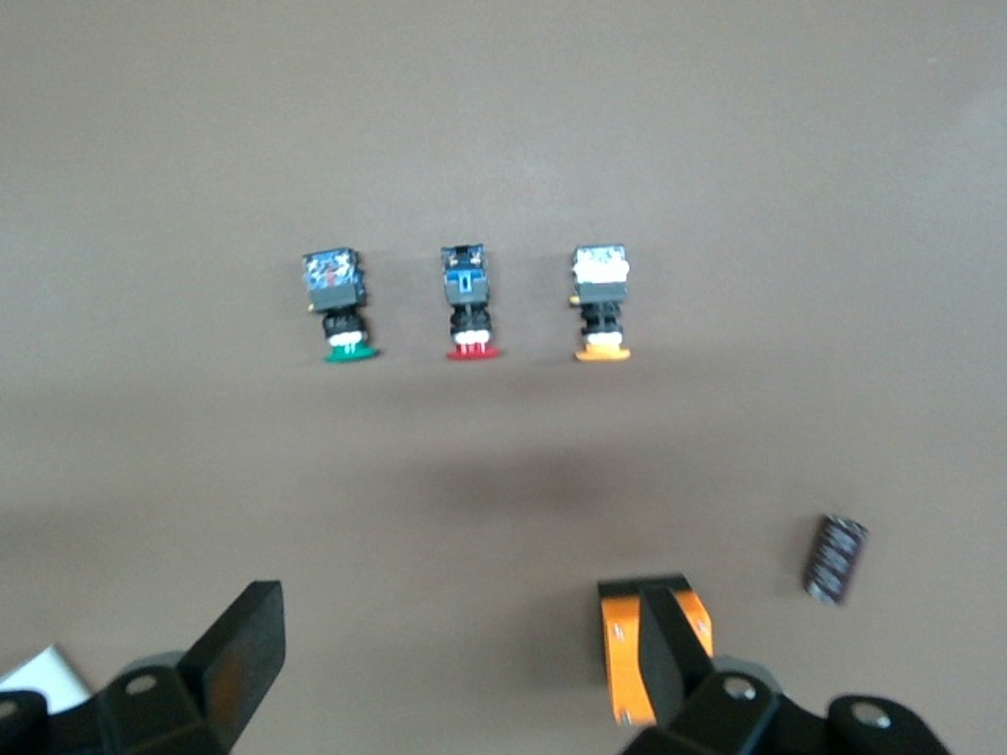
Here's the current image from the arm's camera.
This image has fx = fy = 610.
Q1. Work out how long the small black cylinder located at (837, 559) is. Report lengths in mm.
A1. 66 millimetres

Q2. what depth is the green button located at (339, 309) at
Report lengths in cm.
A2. 43.4 centimetres

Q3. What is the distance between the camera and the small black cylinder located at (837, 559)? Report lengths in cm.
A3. 45.7 centimetres

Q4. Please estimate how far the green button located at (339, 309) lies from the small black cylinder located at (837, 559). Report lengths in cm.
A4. 41.5 centimetres

